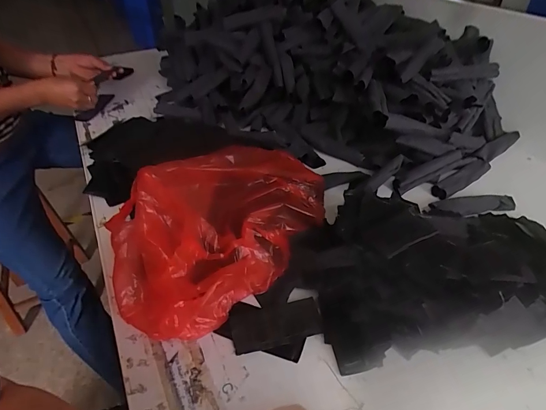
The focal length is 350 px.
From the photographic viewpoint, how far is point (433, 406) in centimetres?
37.9

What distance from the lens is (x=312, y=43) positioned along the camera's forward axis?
0.827m

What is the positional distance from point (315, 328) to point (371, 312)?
0.073 metres

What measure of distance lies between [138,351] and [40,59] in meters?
0.922

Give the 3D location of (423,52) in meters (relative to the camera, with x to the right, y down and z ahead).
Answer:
(0.304, -0.307, 0.701)

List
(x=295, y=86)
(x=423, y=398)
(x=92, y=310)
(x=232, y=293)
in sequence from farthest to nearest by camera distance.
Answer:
(x=92, y=310), (x=295, y=86), (x=232, y=293), (x=423, y=398)

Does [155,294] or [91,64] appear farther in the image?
[91,64]

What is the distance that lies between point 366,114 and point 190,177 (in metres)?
0.383

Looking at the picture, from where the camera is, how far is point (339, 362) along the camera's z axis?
41.0cm

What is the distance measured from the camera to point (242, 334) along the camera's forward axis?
45.1 centimetres

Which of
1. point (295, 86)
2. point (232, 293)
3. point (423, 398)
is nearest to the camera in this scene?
point (423, 398)

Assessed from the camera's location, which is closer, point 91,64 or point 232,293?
point 232,293

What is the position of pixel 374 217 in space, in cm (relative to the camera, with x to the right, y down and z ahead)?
(14.9, 1.9, 50.8)

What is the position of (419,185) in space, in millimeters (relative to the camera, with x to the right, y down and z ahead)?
(280, -38, 665)

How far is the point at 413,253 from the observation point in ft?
1.515

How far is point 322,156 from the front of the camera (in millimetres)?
773

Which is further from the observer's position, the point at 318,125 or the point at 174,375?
the point at 318,125

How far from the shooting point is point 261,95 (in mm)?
860

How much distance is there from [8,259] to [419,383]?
102.4cm

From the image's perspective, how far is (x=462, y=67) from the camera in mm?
706

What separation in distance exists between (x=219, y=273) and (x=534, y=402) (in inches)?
14.95

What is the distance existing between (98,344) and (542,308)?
3.648 ft

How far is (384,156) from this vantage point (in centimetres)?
71.1
